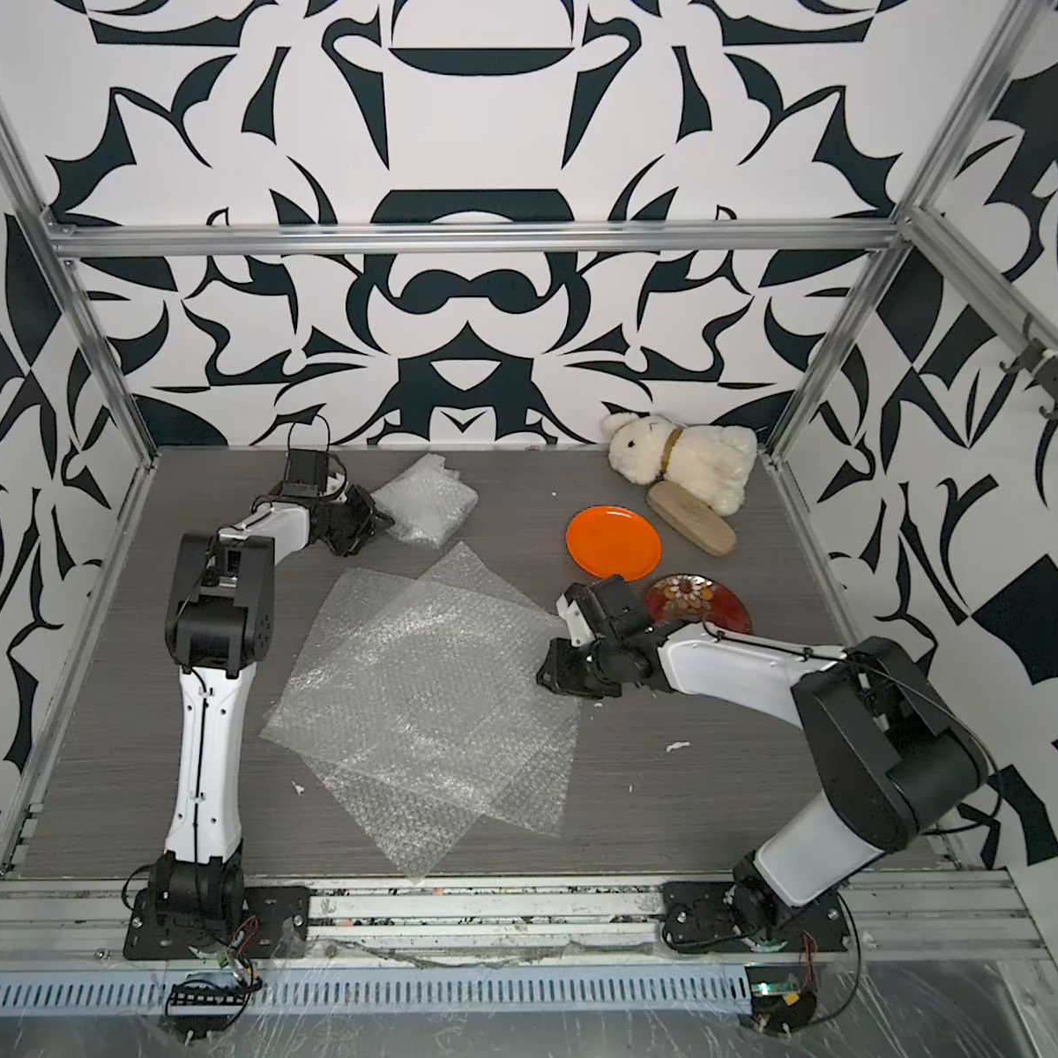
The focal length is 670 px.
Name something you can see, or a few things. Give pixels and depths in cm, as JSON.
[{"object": "orange bubble wrapped plate", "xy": [614, 543], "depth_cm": 108.8}, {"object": "aluminium frame rail", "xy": [596, 229], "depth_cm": 96.3}, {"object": "white plush bunny toy", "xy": [711, 463], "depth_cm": 109.3}, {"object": "tan wooden brush", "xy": [694, 519], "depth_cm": 109.2}]
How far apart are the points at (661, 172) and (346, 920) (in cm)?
101.6
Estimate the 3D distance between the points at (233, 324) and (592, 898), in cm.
95.5
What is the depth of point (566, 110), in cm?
83.3
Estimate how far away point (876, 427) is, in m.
1.01
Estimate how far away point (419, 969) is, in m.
0.73
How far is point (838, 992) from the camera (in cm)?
71.7
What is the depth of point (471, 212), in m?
0.94
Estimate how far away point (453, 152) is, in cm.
87.0
